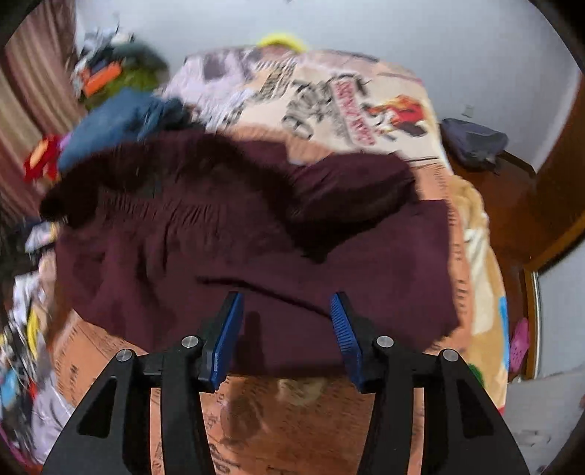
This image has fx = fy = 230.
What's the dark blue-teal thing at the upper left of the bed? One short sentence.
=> It's a bunched-up piece of fabric, probably a garment.
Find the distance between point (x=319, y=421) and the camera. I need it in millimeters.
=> 119 millimetres
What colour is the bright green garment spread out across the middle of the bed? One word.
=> Maroon
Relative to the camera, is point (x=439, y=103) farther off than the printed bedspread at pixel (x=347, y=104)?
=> Yes
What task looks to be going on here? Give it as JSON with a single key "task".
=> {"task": "folding or spreading out a garment on a bed"}
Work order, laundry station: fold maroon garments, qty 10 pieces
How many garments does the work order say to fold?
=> 10 pieces
